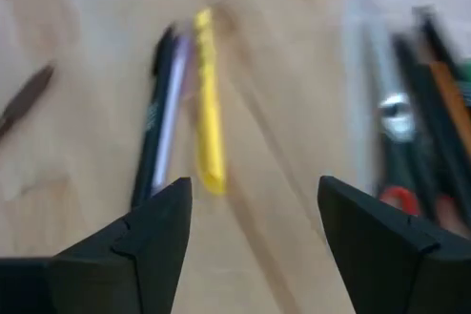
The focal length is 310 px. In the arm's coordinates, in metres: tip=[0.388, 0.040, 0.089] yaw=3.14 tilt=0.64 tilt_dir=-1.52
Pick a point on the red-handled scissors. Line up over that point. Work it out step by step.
Red-handled scissors: at (398, 198)
Going straight down, the gripper lands at: (255, 211)
Gap right in the image ≈ 0.091 m
Gap up in the image ≈ 0.008 m
Image right, in the arm's axes = (cos(yaw), sin(yaw)) = (cos(3.14), sin(3.14)) = (-1.000, 0.002)
Image up, in the arm's axes = (-sin(yaw), cos(yaw)) = (-0.002, -1.000)
Move = gap right * image right + gap up * image up = 0.091 * (-1.000, 0.002) + 0.008 * (-0.002, -1.000) = (-0.091, -0.008) m
New position = tip + move = (0.388, 0.040) + (-0.091, -0.008) = (0.297, 0.032) m
Length of the move = sqrt((-0.091)^2 + (-0.008)^2) = 0.091 m
Already lined up (within 0.02 m)? 0.091 >= 0.02, so no
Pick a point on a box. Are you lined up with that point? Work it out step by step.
Box: at (445, 104)
Going straight down, the gripper lands at: (255, 211)
Gap right in the image ≈ 0.132 m
Gap up in the image ≈ 0.070 m
Image right, in the arm's axes = (cos(yaw), sin(yaw)) = (cos(3.14), sin(3.14)) = (-1.000, 0.002)
Image up, in the arm's axes = (-sin(yaw), cos(yaw)) = (-0.002, -1.000)
Move = gap right * image right + gap up * image up = 0.132 * (-1.000, 0.002) + 0.070 * (-0.002, -1.000) = (-0.132, -0.070) m
New position = tip + move = (0.388, 0.040) + (-0.132, -0.070) = (0.256, -0.030) m
Length of the move = sqrt((-0.132)^2 + (-0.070)^2) = 0.149 m
Lined up (within 0.02 m)? 0.149 >= 0.02, so no
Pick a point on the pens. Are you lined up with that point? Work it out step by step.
Pens: at (173, 102)
Going straight down, the gripper lands at: (255, 211)
Gap right in the image ≈ -0.055 m
Gap up in the image ≈ 0.073 m
Image right, in the arm's axes = (cos(yaw), sin(yaw)) = (cos(3.14), sin(3.14)) = (-1.000, 0.002)
Image up, in the arm's axes = (-sin(yaw), cos(yaw)) = (-0.002, -1.000)
Move = gap right * image right + gap up * image up = -0.055 * (-1.000, 0.002) + 0.073 * (-0.002, -1.000) = (0.055, -0.073) m
New position = tip + move = (0.388, 0.040) + (0.055, -0.073) = (0.443, -0.033) m
Length of the move = sqrt(0.055^2 + (-0.073)^2) = 0.091 m
Lined up (within 0.02 m)? 0.091 >= 0.02, so no
